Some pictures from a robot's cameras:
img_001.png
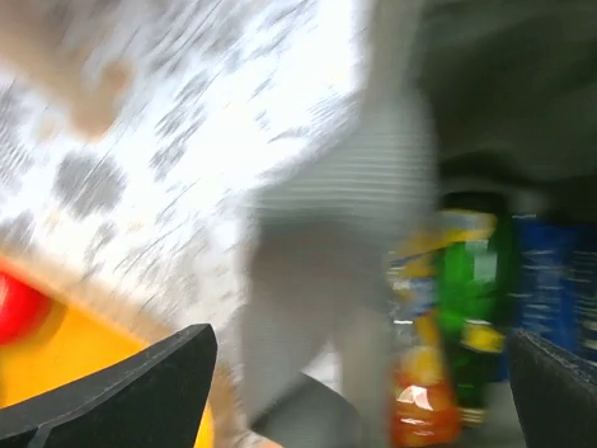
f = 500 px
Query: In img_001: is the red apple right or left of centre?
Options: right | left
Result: left
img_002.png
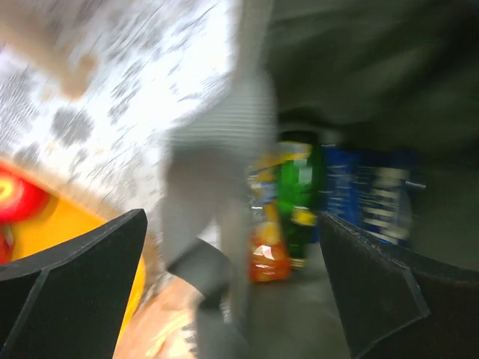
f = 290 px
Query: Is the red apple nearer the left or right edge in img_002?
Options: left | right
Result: left
